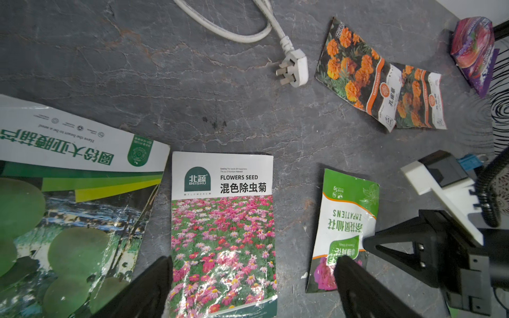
A vertical line sweeps across the photo from right to left. Which does it reach last, the leafy packet @ [349, 208] or the pink-field packet @ [223, 251]? the pink-field packet
In the camera image, does the leafy packet @ [349, 208] fail to be on the gripper's left? yes
